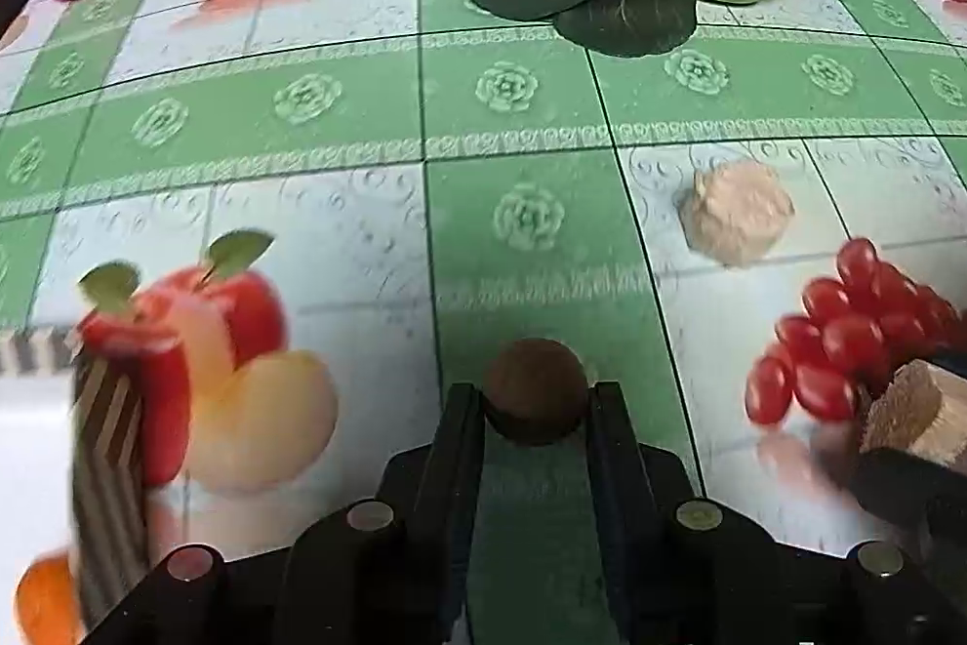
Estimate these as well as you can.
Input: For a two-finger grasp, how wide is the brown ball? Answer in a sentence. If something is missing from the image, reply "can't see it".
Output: Measured across, the brown ball comes to 2.0 centimeters.
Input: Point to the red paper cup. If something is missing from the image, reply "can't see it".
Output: can't see it
